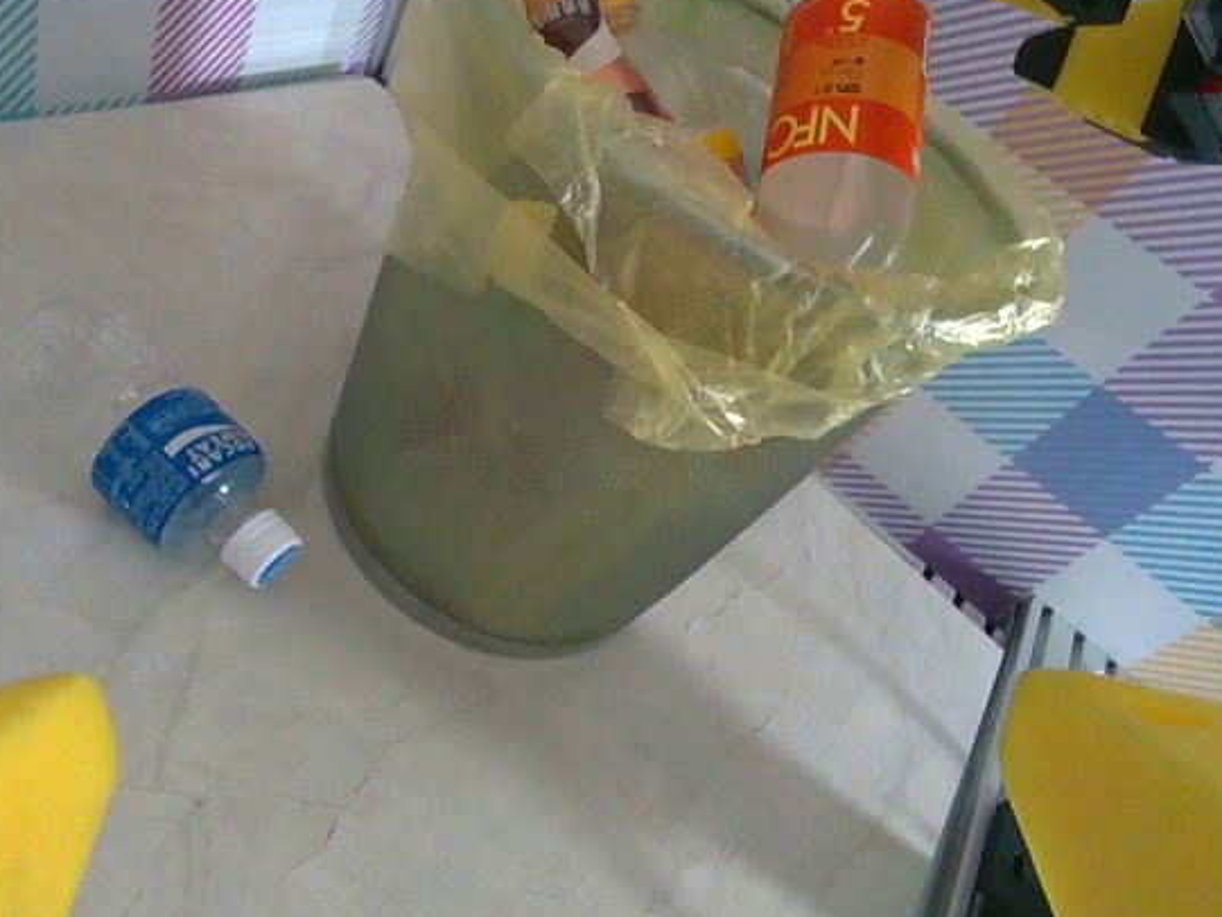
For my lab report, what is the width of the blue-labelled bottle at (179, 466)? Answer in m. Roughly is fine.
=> Probably around 0.06 metres.
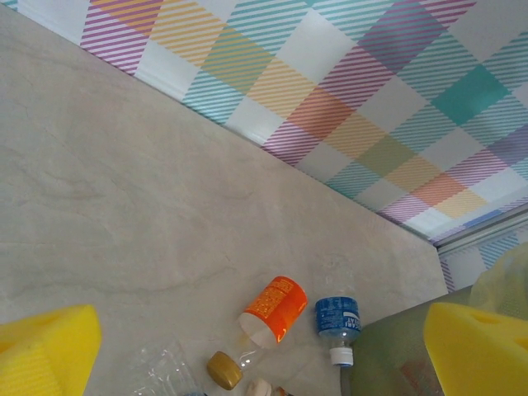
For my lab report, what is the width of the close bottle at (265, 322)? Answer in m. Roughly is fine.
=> Probably around 0.06 metres.
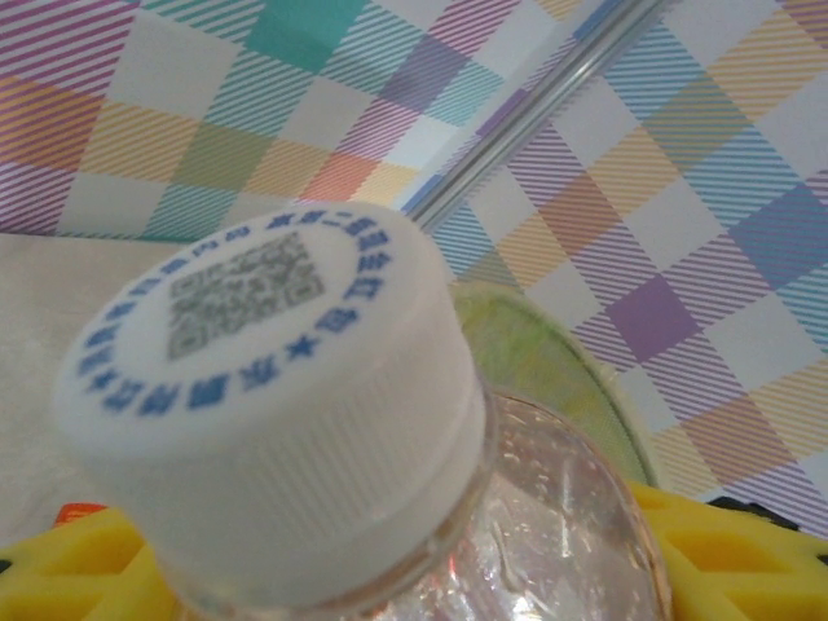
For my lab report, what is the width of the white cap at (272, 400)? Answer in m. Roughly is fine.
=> Probably around 0.04 metres.
